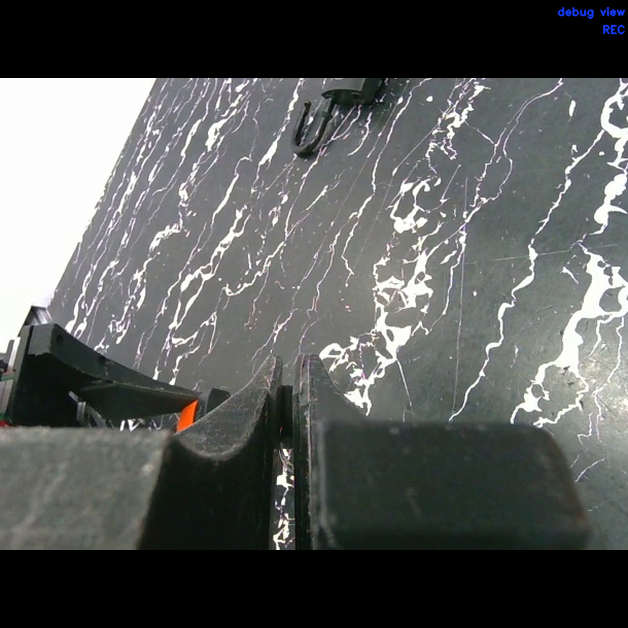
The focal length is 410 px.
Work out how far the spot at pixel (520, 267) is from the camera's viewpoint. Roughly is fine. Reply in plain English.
The camera is 0.23 metres from the spot at pixel (520, 267).
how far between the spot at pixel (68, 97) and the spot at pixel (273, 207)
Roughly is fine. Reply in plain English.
That's roughly 0.46 metres.
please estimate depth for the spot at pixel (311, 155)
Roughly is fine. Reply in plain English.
I'd estimate 0.37 metres.
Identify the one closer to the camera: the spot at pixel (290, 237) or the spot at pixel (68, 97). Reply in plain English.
The spot at pixel (290, 237) is closer.
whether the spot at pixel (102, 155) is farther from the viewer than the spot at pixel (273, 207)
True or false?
True.
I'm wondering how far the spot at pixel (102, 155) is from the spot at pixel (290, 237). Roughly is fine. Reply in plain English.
I'd say 0.49 metres.
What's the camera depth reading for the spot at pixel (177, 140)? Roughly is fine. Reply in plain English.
Approximately 0.55 metres.
